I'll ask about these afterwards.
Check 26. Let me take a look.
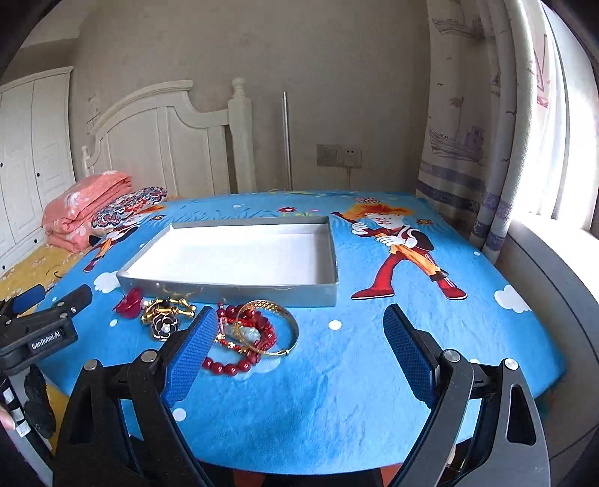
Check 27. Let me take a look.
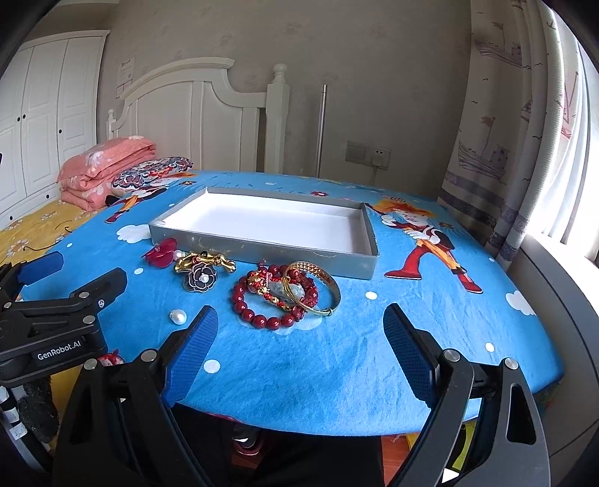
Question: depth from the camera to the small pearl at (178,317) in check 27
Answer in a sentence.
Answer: Measured from the camera, the small pearl at (178,317) in check 27 is 177 mm away.

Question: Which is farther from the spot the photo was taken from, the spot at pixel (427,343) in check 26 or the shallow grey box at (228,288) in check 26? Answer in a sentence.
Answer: As for the spot at pixel (427,343) in check 26 and the shallow grey box at (228,288) in check 26, the farther away is the shallow grey box at (228,288) in check 26.

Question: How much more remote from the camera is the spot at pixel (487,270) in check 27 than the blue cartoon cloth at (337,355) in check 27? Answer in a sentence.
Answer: Depth-wise, the spot at pixel (487,270) in check 27 exceeds the blue cartoon cloth at (337,355) in check 27 by 120 mm.

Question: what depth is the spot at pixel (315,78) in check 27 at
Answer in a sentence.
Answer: The spot at pixel (315,78) in check 27 appears at a camera distance of 749 mm.

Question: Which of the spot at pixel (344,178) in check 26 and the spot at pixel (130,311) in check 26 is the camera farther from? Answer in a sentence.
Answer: Checking the spot at pixel (344,178) in check 26 against the spot at pixel (130,311) in check 26, the farther from the camera turns out to be the spot at pixel (344,178) in check 26.

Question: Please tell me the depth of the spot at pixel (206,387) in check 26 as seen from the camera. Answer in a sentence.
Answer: Seen from the camera, the spot at pixel (206,387) in check 26 lies at a depth of 156 mm.

